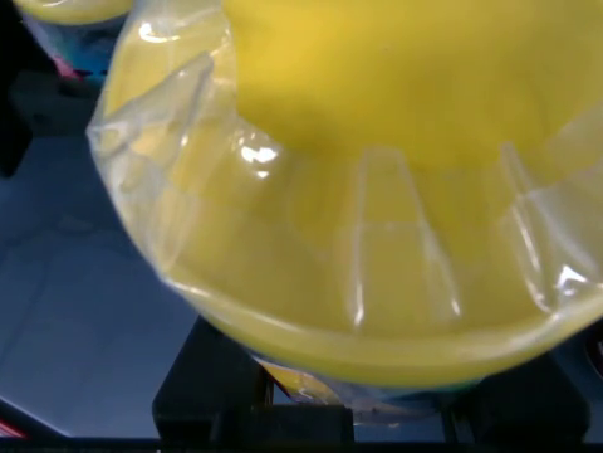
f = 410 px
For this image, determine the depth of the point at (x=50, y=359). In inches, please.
roughly 11 inches
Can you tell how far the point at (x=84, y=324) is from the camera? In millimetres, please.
roughly 286 millimetres
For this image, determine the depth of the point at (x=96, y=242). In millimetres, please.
roughly 323 millimetres
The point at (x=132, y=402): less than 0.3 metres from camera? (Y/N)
Y
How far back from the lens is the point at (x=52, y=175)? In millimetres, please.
roughly 365 millimetres
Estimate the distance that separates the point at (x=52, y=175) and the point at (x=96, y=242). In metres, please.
roughly 0.09 metres
